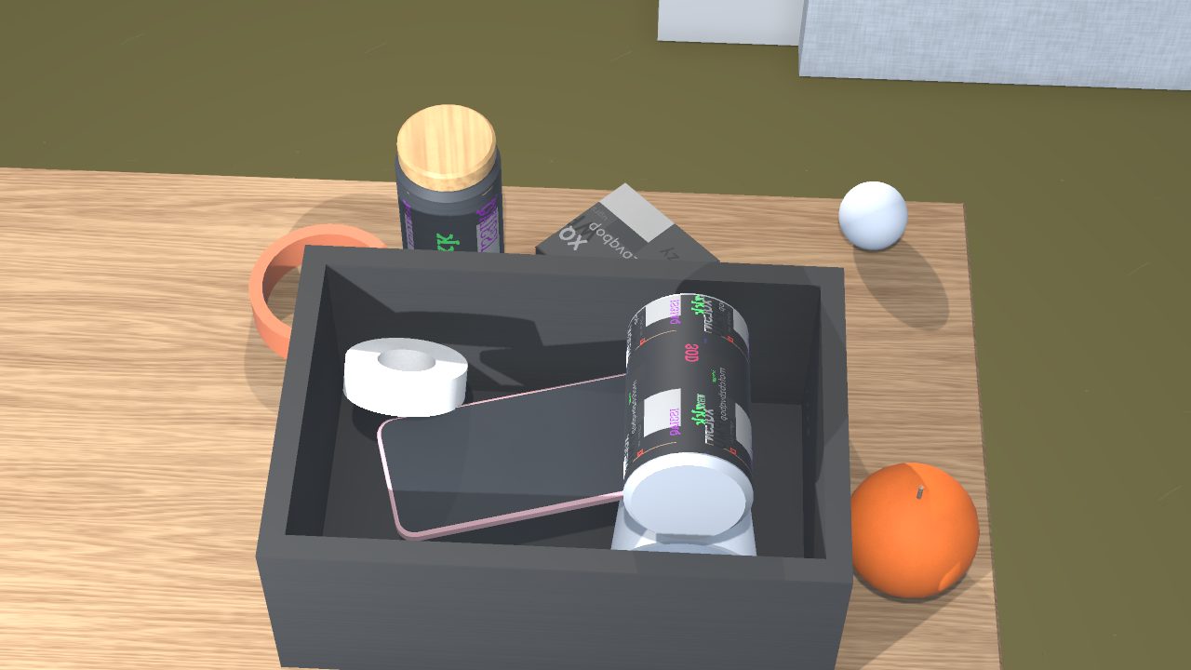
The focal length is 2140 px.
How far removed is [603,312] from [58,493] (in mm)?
333

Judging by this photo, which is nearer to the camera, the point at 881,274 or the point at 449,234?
the point at 449,234

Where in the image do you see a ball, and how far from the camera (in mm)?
[873, 215], 1318 mm

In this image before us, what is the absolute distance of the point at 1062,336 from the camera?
97.24 inches

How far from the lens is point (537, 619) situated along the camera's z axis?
1.117m

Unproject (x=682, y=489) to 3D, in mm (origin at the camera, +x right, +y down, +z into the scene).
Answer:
(44, 77, 1075)

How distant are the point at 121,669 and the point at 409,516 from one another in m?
0.189

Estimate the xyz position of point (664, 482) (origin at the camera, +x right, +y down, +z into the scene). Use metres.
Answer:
(0.035, 0.074, 1.072)

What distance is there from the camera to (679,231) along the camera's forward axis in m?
1.320

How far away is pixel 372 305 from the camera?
1216 mm

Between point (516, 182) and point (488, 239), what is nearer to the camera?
point (488, 239)

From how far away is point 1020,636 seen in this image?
7.352ft

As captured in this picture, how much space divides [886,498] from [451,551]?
24.6 centimetres

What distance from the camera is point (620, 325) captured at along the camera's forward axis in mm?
1220

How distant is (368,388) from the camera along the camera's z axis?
1.146m

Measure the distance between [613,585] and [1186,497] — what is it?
4.631 ft

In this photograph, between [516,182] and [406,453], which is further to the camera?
[516,182]

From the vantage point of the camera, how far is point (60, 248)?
134.3cm
